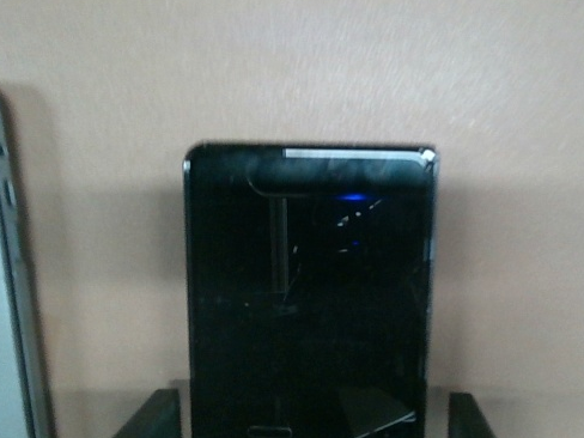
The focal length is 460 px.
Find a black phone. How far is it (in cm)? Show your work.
Location: (309, 305)
Endpoints: (189, 331), (427, 331)
Size in pixels = 427 - 189 = 238 px
Actual size ~ 6.9 cm
Depth = focal length * actual size / size in pixels = 460 * 6.9 / 238 = 13.3 cm
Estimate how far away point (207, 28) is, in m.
0.133
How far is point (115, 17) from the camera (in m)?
0.133
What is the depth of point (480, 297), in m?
0.143
